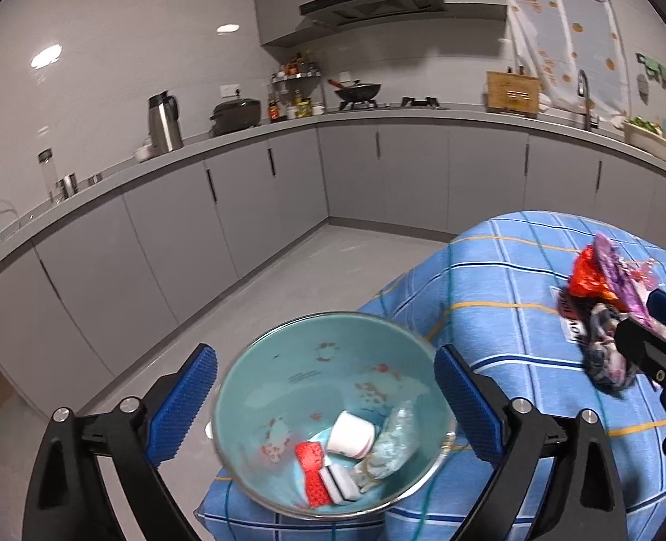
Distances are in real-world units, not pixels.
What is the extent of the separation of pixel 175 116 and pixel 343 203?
3.936 feet

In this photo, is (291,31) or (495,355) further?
(291,31)

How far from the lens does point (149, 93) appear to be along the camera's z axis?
112.7 centimetres

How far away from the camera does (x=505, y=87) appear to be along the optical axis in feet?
3.97

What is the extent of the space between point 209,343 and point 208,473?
0.61 metres

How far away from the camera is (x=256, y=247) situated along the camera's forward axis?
1443 mm

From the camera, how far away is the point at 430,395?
241 mm

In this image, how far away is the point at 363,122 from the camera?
1441mm

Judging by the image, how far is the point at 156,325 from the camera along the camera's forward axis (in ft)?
3.30

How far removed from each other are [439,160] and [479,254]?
1197mm

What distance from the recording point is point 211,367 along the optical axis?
0.334 ft

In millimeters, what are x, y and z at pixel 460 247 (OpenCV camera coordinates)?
(186, -34, 383)

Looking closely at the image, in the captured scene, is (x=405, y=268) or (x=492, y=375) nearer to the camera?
(x=492, y=375)

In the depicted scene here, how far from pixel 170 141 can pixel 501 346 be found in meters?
1.20

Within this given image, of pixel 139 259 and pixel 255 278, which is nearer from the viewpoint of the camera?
pixel 139 259

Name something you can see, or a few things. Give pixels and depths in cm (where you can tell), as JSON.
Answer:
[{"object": "crumpled clear wrapper", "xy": [393, 445]}, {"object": "steel flask", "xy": [165, 121], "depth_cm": 84.2}, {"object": "wok", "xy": [356, 92], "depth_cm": 152.1}, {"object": "red mesh scrap", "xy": [312, 467]}, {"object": "white cap", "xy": [351, 435], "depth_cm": 33.6}, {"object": "teal bowl", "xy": [278, 380], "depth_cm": 32.1}]

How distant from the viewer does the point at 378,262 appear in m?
1.52

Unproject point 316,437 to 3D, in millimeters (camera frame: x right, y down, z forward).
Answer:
(-25, 262, 385)
